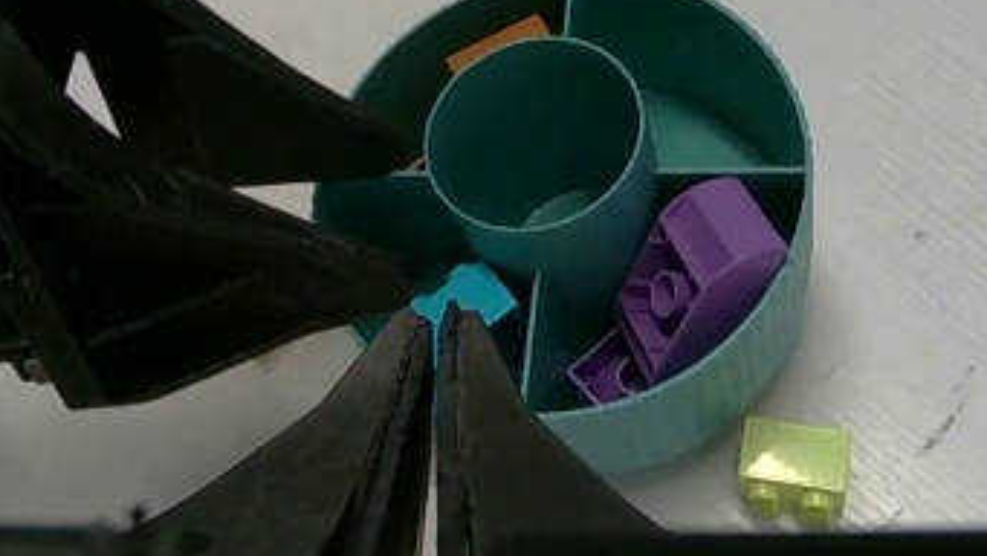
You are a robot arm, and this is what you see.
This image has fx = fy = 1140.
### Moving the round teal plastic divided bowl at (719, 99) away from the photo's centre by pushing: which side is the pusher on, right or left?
left

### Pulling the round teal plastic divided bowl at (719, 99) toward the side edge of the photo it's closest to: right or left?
right

